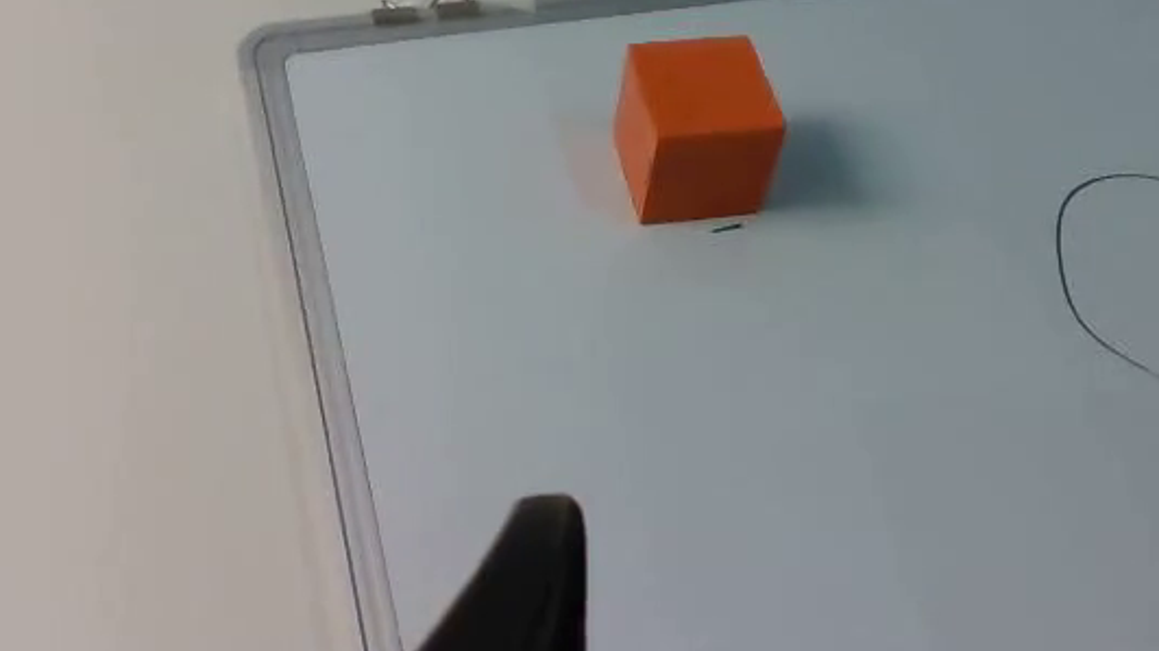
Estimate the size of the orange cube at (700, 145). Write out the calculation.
Real size ~ 6.7 cm
Opposite edges: (691, 41), (707, 216)
Apparent size = sqrt((707 - 691)**2 + (216 - 41)**2) = 176 px
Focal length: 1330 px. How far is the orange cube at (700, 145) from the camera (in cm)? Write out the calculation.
Depth = focal length * real size / apparent size = 1330 * 6.7 / 176 = 50.6 cm
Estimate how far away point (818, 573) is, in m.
0.429
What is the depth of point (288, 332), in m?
0.460
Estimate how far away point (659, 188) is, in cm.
49.1
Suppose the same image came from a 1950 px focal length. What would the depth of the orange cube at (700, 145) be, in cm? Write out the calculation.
Depth = focal length * real size / apparent size = 1950 * 6.7 / 176 = 74.2 cm
